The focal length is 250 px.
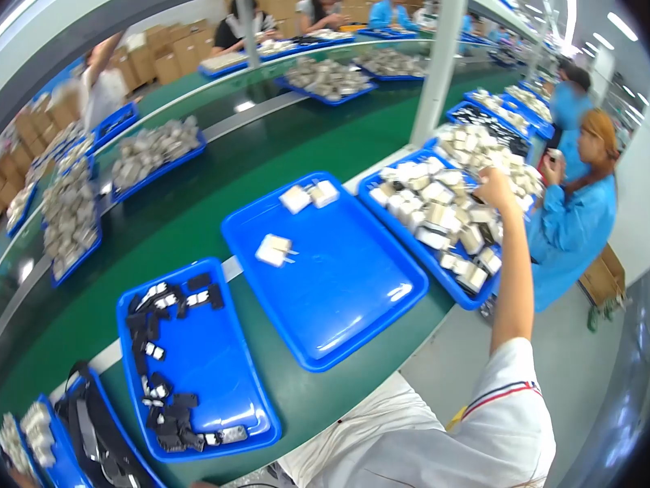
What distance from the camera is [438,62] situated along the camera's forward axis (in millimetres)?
395

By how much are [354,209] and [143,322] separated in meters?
0.465

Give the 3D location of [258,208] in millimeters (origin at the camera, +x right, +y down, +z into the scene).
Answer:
(-130, -68, 470)

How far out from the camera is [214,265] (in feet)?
1.334

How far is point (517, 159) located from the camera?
48.7 cm

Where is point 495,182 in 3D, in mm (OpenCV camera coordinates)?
(283, -98, 332)

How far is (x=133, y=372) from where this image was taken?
29.4cm

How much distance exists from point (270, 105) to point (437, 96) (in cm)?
53.9

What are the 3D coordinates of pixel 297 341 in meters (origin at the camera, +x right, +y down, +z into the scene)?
(-0.040, 0.147, 0.353)

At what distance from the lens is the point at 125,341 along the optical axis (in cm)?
32.1

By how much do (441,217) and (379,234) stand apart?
0.381 ft

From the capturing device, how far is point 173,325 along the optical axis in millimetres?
369

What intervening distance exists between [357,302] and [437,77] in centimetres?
50.5

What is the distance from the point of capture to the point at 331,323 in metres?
0.378

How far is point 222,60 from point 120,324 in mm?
1286

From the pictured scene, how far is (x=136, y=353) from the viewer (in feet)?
1.042

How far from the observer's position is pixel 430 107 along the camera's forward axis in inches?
19.23
